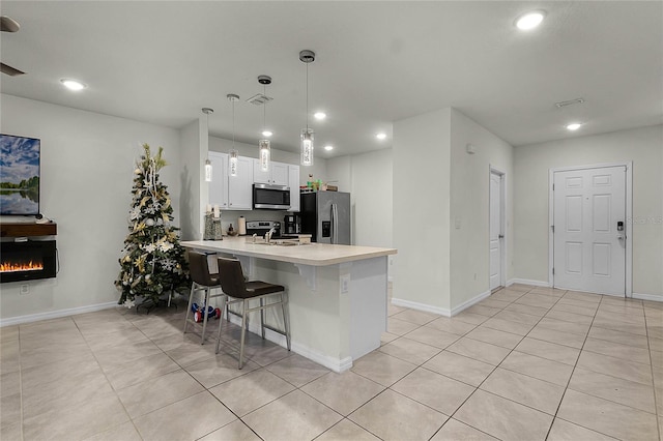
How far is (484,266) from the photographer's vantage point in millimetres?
4777

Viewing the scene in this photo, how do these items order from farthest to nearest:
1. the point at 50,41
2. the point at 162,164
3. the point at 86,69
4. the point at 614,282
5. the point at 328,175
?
the point at 328,175
the point at 614,282
the point at 162,164
the point at 86,69
the point at 50,41

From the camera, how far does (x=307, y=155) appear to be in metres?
2.61

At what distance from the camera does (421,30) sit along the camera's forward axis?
7.52 ft

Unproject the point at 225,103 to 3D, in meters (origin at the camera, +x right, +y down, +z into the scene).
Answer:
(-1.24, -1.38, 3.71)

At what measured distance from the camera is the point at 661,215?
4547 mm

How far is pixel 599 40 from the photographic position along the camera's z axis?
7.89 feet

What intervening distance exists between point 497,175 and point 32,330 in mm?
6682

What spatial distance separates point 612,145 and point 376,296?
190 inches

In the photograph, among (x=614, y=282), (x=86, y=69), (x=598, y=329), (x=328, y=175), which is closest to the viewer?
(x=86, y=69)

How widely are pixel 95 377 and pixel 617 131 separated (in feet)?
23.4

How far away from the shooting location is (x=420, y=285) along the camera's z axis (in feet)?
13.7

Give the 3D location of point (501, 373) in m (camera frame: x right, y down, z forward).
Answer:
(1.33, 1.19, 2.47)

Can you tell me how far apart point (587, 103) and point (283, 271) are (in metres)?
3.97

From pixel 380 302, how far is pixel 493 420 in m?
1.24

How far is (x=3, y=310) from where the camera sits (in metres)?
3.53

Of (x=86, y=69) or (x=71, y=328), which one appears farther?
(x=71, y=328)

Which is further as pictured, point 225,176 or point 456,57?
point 225,176

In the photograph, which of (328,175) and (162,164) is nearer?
(162,164)

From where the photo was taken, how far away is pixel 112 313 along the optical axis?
4031 millimetres

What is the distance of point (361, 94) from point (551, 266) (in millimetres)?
4585

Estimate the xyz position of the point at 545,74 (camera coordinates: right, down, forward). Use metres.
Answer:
(2.00, -1.37, 2.96)

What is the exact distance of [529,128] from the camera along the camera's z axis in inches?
187
